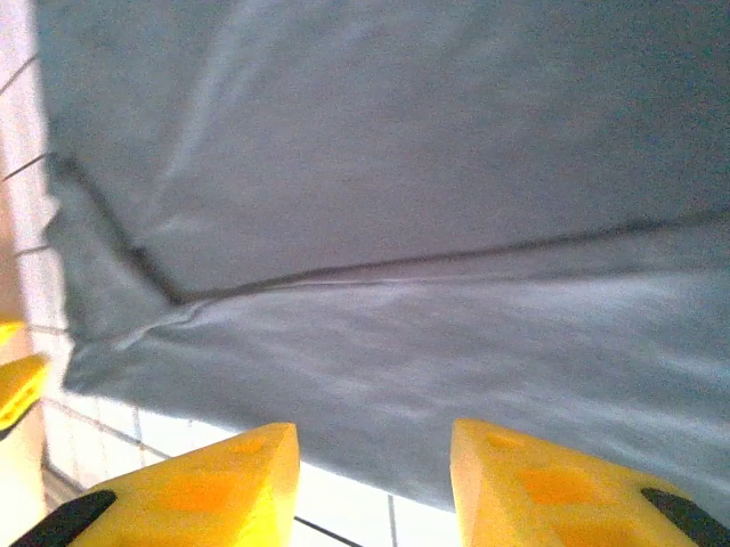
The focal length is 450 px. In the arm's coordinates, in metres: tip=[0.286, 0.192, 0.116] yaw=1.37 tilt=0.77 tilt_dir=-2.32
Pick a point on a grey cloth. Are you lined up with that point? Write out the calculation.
Grey cloth: at (366, 222)
Spot straight below the gripper: (544, 345)
Error right in the picture ≈ -0.084 m
Error up in the picture ≈ 0.050 m
Picture right, in the arm's axes = (cos(yaw), sin(yaw)) = (cos(1.37), sin(1.37)) = (0.199, 0.980)
Picture up, in the arm's axes = (-sin(yaw), cos(yaw)) = (-0.980, 0.199)
Move = error right × picture right + error up × picture up = -0.084 × (0.199, 0.980) + 0.050 × (-0.980, 0.199) = (-0.066, -0.072) m
Goal = tip + move = (0.286, 0.192) + (-0.066, -0.072) = (0.220, 0.120) m
Distance to move = √((-0.066)² + (-0.072)²) = 0.098 m
Lined up (within 0.02 m)? 0.098 ≥ 0.02, so no
